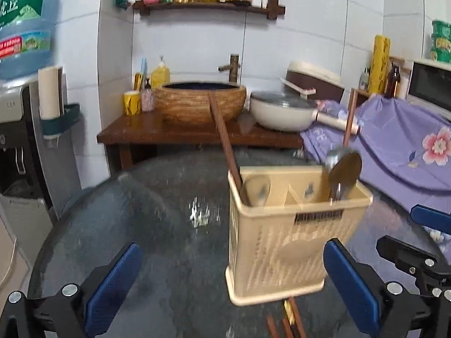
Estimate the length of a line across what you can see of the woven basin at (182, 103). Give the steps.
Physical size ≈ 35.3 cm
Edge pixels: (155, 103), (244, 103)
Size in the image = 244 − 155 = 89 px
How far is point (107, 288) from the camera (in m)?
0.07
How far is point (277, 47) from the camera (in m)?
1.08
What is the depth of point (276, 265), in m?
0.23
